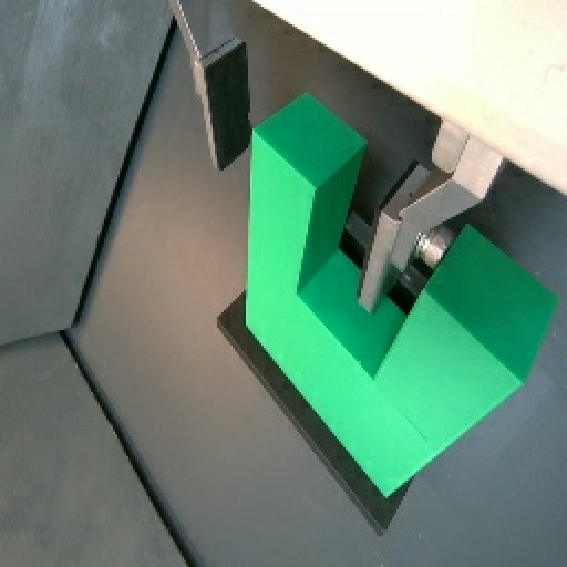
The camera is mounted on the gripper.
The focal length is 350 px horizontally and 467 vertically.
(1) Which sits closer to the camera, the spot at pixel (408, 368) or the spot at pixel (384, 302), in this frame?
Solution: The spot at pixel (408, 368) is closer.
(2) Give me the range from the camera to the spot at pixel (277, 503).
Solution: Looks like 23.1 cm.
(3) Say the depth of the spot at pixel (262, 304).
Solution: Approximately 17.9 cm.
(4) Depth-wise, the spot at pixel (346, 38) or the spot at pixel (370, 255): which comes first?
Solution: It's the spot at pixel (346, 38).
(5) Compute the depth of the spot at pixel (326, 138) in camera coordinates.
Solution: Looks like 12.8 cm.
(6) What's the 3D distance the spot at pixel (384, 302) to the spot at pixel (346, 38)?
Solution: It's about 9.4 cm.
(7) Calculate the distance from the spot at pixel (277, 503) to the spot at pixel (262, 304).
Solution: The distance is about 11.5 cm.
